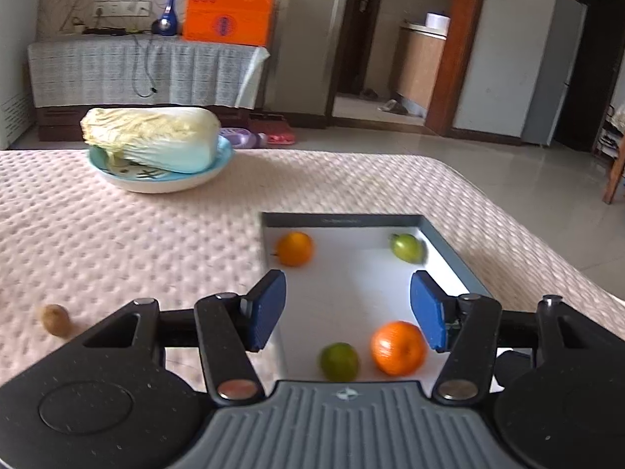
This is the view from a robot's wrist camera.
Is the orange near <295, 248> more than 20mm wide, edge to edge? Write 1 for yes and 0 for no. 1
In terms of distance to the camera, which is greater: the cabbage or the orange near <295, 248>? cabbage
